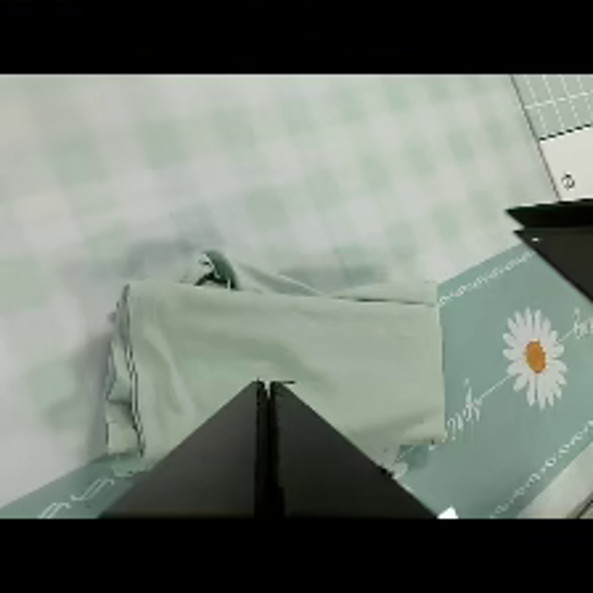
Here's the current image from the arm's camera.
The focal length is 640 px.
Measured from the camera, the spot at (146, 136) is 51.7 cm away.
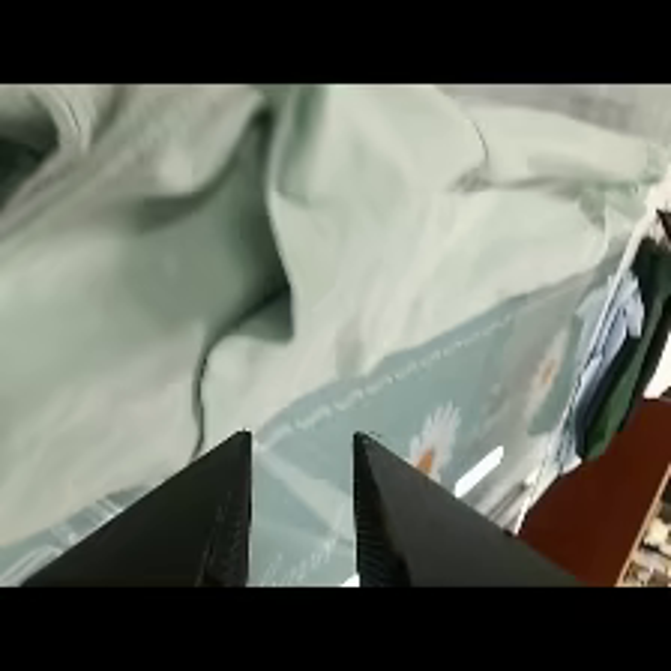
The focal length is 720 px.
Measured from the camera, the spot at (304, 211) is 29.6 cm away.
